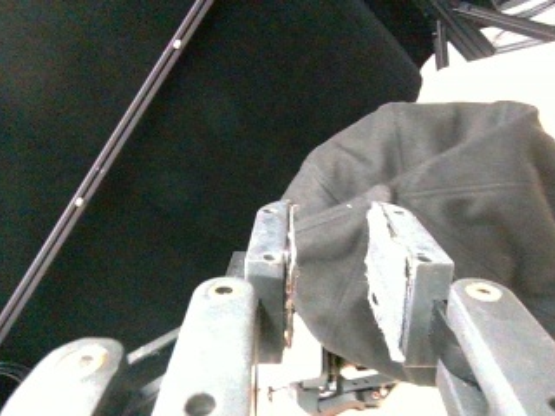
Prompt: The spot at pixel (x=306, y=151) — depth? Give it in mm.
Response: 1242 millimetres

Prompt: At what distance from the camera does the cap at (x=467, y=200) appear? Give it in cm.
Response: 21.5 centimetres

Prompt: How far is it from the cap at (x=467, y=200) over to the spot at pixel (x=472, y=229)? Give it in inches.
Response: 0.7 inches

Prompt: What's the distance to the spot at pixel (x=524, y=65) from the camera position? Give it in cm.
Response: 50.5 centimetres

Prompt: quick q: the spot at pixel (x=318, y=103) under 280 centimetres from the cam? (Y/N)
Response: Y

